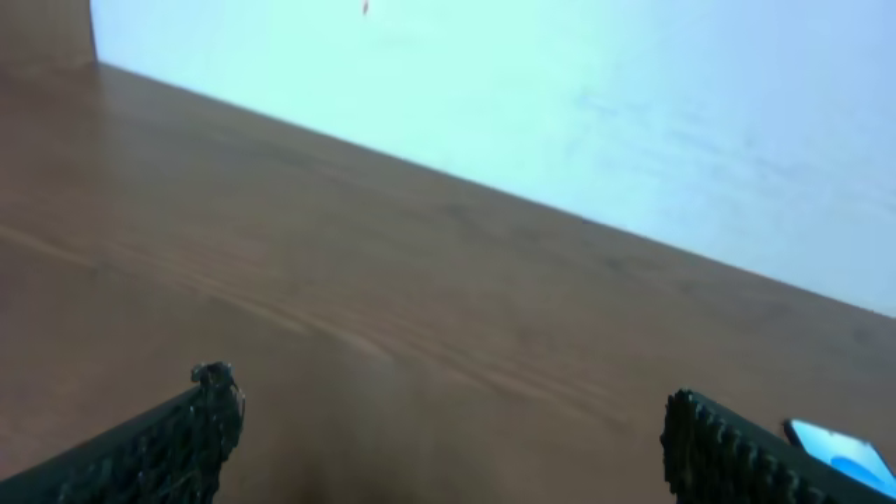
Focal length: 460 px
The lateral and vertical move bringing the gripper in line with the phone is thirty-one centimetres to the right and twenty-three centimetres down.
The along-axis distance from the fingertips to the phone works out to eighteen centimetres.
